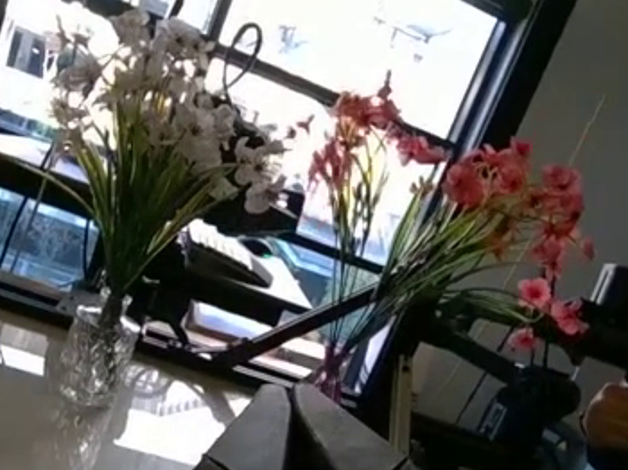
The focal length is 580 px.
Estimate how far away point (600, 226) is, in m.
3.077
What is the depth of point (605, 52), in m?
2.902
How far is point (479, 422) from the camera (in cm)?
96.3
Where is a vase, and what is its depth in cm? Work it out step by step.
Pixel: (97, 352)
Edge pixels: (79, 404), (116, 297)
Span in the image = sqrt((116 - 79)^2 + (404 - 297)^2) = 113 px
Physical span: about 11.2 cm
Depth = focal length * physical span / span in the image = 580 * 11.2 / 113 = 57.5 cm
